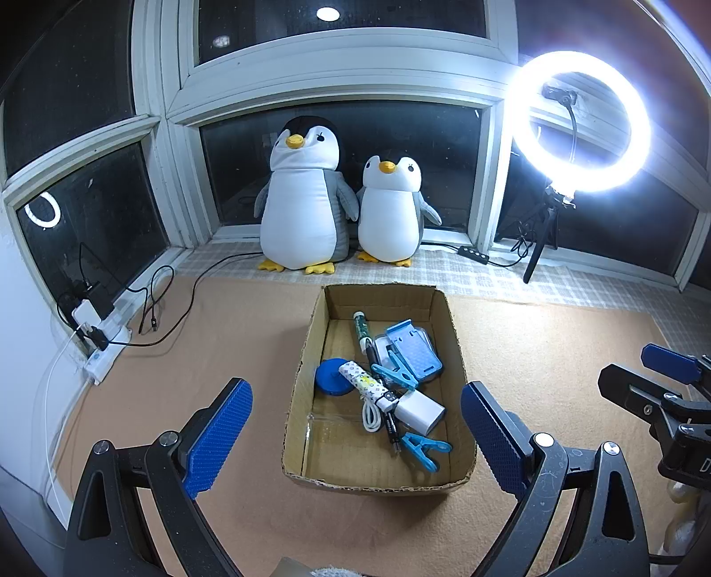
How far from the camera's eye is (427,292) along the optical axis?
14.77 inches

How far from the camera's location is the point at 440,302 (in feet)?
1.189

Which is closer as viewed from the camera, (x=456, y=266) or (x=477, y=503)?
(x=477, y=503)

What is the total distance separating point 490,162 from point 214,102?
57.8 centimetres

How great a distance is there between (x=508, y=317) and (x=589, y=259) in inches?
16.20

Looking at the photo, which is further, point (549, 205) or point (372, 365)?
point (549, 205)

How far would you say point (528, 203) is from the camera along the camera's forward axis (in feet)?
1.588

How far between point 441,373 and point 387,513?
18.3 cm

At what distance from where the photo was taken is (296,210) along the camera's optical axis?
0.460 m

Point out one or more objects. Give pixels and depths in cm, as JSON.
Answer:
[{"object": "white charger", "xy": [419, 410], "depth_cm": 26.9}, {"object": "tripod", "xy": [550, 221], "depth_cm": 41.9}, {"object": "patterned tube", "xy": [362, 377], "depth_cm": 30.1}, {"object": "open cardboard box", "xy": [306, 355], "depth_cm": 30.1}, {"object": "green pen", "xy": [359, 325], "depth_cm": 37.9}, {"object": "blue phone stand", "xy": [416, 348], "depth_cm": 32.5}]

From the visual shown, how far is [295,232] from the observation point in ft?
1.560

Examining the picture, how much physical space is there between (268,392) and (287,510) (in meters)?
0.154

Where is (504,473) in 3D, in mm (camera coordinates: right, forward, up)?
(47, 65, -54)

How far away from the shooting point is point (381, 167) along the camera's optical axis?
42.5 cm

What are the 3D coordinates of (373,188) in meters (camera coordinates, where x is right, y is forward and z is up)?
(0.030, 0.458, 0.203)

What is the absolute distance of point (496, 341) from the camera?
1.221ft

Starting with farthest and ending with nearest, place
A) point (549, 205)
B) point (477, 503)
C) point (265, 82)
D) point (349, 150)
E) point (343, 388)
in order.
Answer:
point (349, 150)
point (549, 205)
point (265, 82)
point (343, 388)
point (477, 503)

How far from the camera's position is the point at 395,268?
526 mm
